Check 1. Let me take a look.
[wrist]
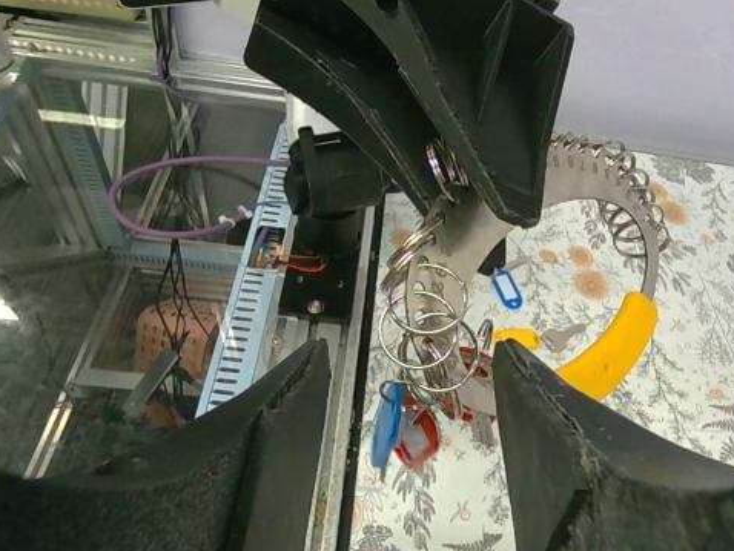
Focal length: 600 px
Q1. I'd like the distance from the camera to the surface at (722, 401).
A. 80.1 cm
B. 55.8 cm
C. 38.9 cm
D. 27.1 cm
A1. B. 55.8 cm

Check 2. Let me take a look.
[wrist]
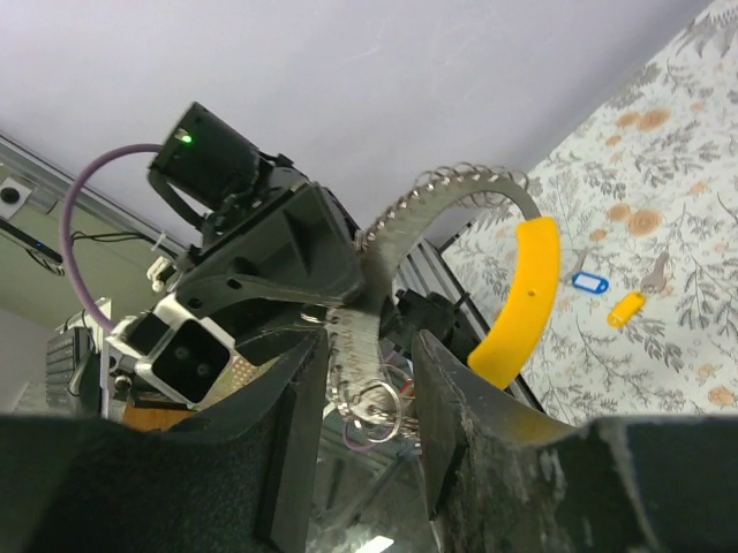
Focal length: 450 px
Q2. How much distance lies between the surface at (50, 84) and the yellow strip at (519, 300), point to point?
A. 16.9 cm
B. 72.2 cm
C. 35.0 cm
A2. B. 72.2 cm

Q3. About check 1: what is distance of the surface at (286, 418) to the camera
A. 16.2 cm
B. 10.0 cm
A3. B. 10.0 cm

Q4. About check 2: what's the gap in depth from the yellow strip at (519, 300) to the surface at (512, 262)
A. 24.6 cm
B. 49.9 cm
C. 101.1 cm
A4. B. 49.9 cm

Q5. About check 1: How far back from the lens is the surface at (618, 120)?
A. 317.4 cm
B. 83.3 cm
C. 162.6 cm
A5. B. 83.3 cm

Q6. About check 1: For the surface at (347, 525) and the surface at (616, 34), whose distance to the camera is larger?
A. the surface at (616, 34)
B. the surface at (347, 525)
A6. A. the surface at (616, 34)

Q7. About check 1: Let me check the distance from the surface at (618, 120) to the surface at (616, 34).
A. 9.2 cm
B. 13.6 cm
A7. B. 13.6 cm

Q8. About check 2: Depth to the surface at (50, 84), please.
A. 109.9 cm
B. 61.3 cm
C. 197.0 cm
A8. B. 61.3 cm

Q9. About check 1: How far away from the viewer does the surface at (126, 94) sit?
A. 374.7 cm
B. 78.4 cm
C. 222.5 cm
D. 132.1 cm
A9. B. 78.4 cm

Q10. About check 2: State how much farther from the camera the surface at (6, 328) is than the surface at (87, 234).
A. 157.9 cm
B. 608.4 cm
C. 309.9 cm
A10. A. 157.9 cm

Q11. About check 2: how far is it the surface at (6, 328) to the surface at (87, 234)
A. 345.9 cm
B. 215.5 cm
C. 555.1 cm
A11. B. 215.5 cm

